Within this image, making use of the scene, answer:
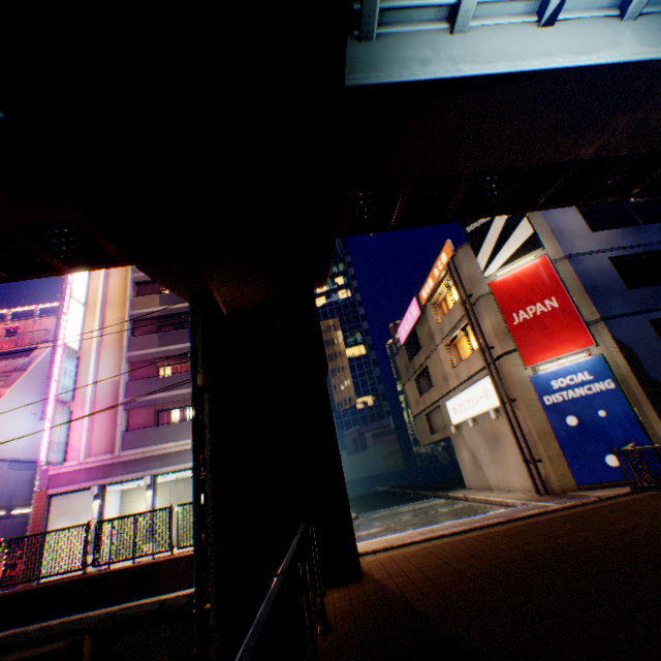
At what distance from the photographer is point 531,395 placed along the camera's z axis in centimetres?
1393

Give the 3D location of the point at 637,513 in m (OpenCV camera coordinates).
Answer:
(6.74, 4.02, 7.25)

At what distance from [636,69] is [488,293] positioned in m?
10.5

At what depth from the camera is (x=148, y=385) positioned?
21047mm

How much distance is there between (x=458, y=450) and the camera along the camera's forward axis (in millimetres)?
21375

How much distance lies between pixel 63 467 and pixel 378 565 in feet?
66.9

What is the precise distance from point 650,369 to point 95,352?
2875cm

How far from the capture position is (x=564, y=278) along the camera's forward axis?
13875 millimetres

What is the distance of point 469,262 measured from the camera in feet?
55.2

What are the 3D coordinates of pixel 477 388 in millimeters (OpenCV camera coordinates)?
(7654, 3035, 17188)

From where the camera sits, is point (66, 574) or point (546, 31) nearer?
point (546, 31)

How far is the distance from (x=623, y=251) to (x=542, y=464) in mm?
9709

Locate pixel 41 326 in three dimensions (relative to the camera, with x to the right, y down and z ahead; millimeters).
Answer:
(-25753, -322, 29484)

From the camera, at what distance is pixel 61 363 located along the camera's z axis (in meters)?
20.0

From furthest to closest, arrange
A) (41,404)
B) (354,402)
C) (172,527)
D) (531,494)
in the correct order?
(354,402), (41,404), (531,494), (172,527)

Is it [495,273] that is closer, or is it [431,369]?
[495,273]

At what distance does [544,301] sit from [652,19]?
373 inches

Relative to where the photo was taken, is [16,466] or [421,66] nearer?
[421,66]

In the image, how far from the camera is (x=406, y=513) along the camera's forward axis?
16844 millimetres

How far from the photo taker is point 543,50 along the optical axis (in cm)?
600

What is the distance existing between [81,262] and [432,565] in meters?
12.4

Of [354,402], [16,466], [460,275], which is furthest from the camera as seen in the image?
[354,402]

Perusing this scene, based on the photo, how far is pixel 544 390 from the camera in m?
13.6
